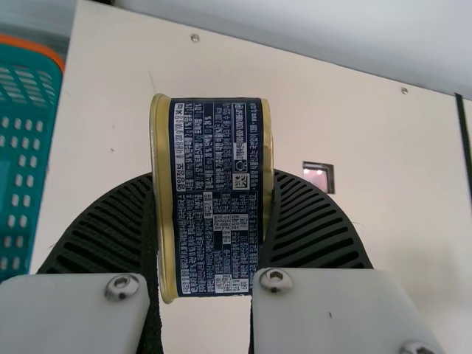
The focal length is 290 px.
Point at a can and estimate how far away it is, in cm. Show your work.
Location: (212, 158)
Edge pixels: (208, 98), (220, 295)
Size in the image = √((220 - 208)² + (295 - 98)²) = 197 px
True size ≈ 8.2 cm
Distance = focal length · true size / size in the image = 290 · 8.2 / 197 = 12.1 cm
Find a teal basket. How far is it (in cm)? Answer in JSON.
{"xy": [30, 75], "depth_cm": 47.0}
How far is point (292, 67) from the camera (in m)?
0.523
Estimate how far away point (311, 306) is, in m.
0.062
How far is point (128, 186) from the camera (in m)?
0.117
